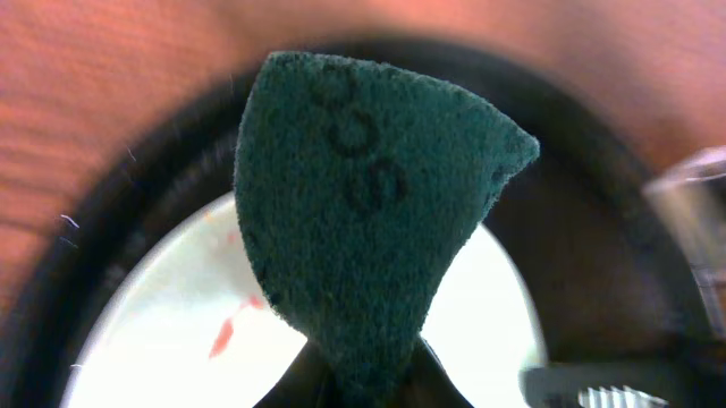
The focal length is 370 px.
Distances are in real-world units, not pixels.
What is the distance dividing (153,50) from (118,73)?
1.8 centimetres

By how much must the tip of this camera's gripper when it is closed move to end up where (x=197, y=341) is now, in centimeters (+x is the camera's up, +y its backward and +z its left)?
(-2.0, -4.9, 6.5)

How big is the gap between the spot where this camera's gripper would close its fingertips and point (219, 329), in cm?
8.0

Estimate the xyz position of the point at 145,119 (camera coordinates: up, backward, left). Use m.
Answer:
(0.036, -0.154, 0.093)

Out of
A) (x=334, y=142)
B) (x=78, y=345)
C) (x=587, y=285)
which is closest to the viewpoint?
(x=334, y=142)

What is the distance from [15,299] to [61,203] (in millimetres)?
37

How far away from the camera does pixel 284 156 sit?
2.63 inches

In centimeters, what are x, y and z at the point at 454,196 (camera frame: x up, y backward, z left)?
(0.1, -6.8, -1.6)

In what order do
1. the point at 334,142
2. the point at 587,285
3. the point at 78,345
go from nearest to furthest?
the point at 334,142
the point at 78,345
the point at 587,285

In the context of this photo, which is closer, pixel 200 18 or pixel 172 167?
pixel 172 167

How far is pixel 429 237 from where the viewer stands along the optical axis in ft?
0.22

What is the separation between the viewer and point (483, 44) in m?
0.23

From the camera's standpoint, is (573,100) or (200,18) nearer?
(200,18)

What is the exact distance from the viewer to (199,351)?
0.14m

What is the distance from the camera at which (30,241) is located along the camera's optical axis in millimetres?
134

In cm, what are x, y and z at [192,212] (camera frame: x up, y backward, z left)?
(-0.3, -15.1, 7.2)

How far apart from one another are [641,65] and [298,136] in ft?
1.04

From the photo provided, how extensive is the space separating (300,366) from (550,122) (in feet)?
0.68

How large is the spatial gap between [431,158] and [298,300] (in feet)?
0.12

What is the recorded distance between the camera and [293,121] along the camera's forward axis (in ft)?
0.22

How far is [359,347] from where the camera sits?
0.217 ft

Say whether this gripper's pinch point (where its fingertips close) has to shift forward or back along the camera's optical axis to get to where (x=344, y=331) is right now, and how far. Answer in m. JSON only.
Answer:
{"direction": "back", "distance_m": 0.029}

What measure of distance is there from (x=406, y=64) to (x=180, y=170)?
0.12 metres

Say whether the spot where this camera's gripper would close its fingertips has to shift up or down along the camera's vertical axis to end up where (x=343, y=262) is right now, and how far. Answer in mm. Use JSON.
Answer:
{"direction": "up", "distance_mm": 23}

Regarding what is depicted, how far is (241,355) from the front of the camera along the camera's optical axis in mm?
148

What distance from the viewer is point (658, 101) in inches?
10.78
